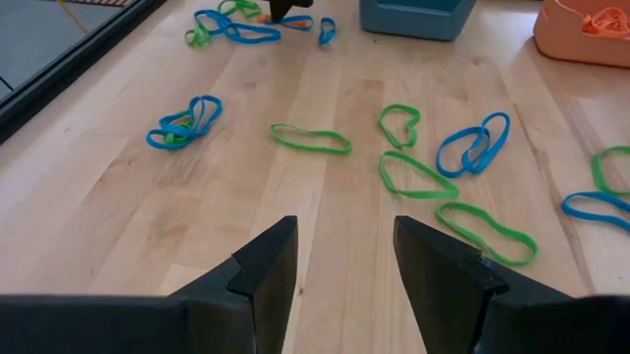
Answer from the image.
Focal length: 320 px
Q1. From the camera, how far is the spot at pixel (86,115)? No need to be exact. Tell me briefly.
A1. From the viewpoint of this photo, the spot at pixel (86,115) is 0.32 metres away.

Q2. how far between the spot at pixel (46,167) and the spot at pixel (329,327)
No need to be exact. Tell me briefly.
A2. Going straight from the spot at pixel (46,167) to the spot at pixel (329,327) covers 0.28 metres.

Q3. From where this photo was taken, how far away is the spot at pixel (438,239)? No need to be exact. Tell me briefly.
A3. The estimated depth of the spot at pixel (438,239) from the camera is 0.09 metres.

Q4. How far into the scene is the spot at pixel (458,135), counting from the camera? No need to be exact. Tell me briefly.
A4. Looking through the camera, the spot at pixel (458,135) is about 0.30 metres away.

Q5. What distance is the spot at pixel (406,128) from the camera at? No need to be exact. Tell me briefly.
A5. The camera sees the spot at pixel (406,128) at a depth of 0.31 metres.

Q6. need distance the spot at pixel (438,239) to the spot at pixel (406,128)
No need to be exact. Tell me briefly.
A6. Between the spot at pixel (438,239) and the spot at pixel (406,128), the distance is 0.24 metres.

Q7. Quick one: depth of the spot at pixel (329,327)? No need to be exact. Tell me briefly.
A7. Measured from the camera, the spot at pixel (329,327) is 0.19 metres away.

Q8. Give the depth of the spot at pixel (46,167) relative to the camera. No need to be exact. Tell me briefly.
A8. The spot at pixel (46,167) has a depth from the camera of 0.28 metres.

